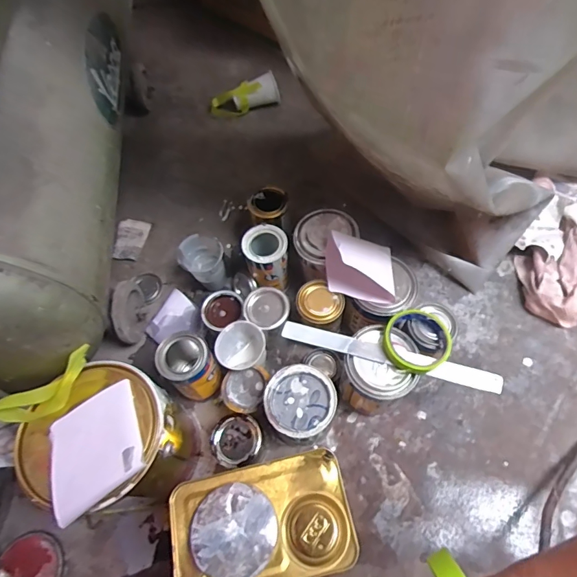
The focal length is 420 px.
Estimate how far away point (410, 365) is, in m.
0.578
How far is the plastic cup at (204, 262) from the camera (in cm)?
76.3
